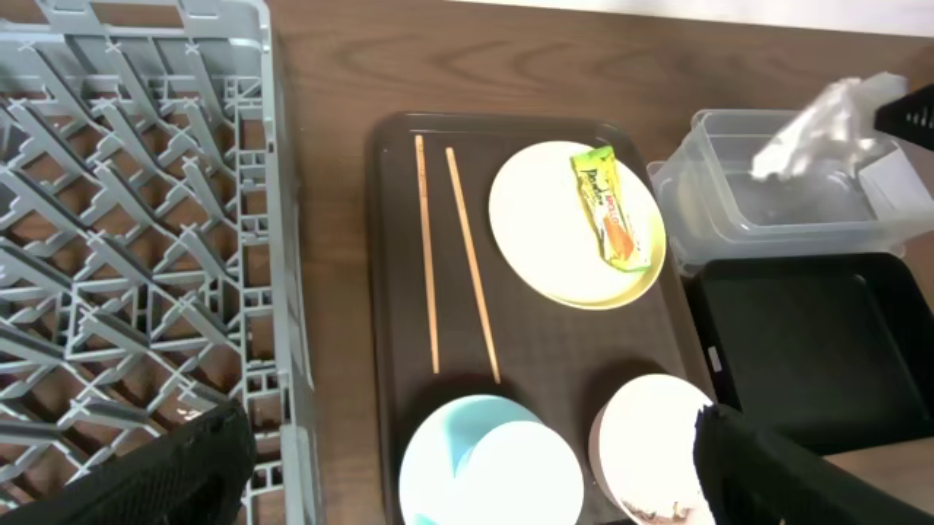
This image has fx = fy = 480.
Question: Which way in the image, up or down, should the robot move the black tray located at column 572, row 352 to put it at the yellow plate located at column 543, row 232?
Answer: up

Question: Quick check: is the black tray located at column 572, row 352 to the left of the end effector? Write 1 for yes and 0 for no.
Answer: 0

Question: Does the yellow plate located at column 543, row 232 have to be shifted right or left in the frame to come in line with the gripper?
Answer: left

